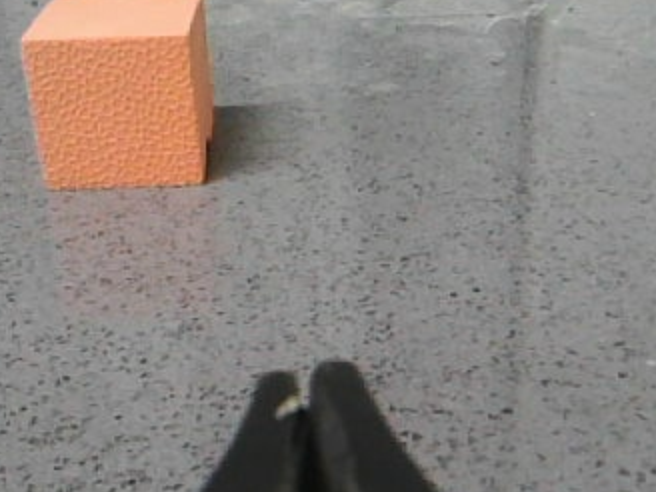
> I want to know how far pixel <619, 367> is from the camera. (in inches)
Roughly 10.6 inches.
> I want to know how far pixel <255, 27> is from the camera. (in inches)
Roughly 21.3 inches.
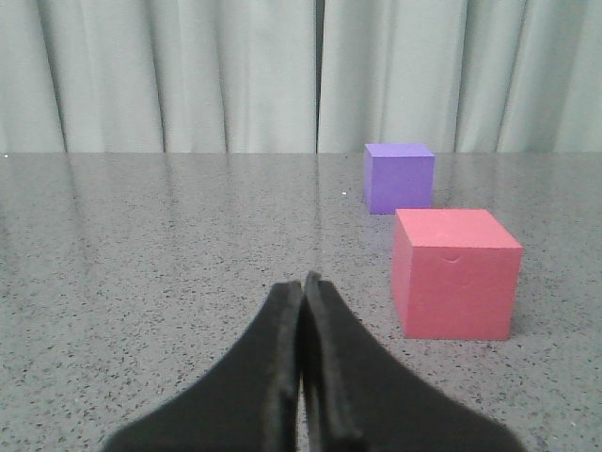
> I want to know how far pixel <452, 417> is from the camera. (in inches)
Roughly 2.4 inches.
> I want to know how far pixel <277, 158> is from the camera. (in inches)
Roughly 27.6 inches.
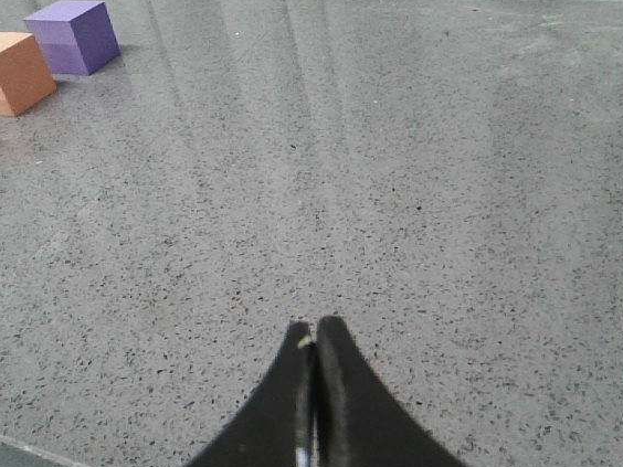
> I want to know how far pixel <437, 64> is from the camera. (in inches)
Roughly 20.8 inches.
> I want to know how far pixel <283, 312> is from the camera. (in inches)
Roughly 12.1 inches.
